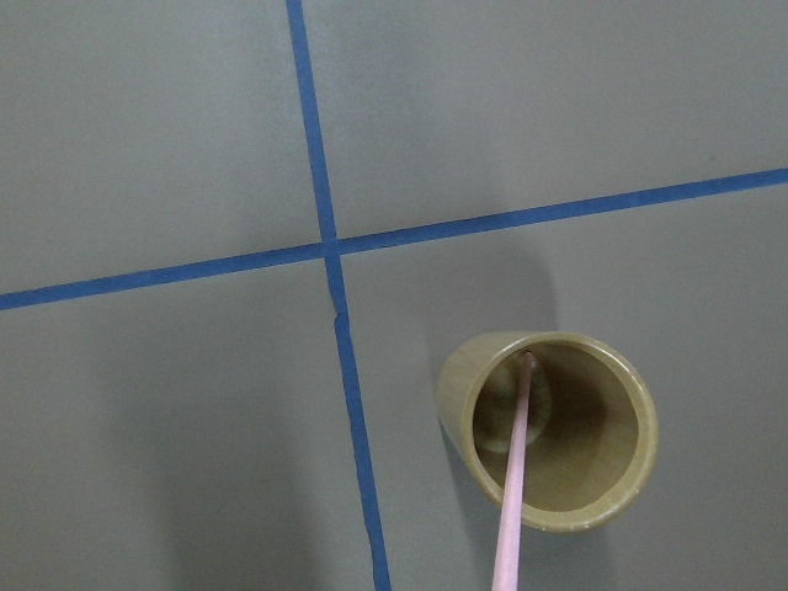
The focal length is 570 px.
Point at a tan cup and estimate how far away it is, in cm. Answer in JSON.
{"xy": [592, 415], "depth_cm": 29.2}
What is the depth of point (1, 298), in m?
0.36
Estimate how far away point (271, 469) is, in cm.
35.6
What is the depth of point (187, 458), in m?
0.35
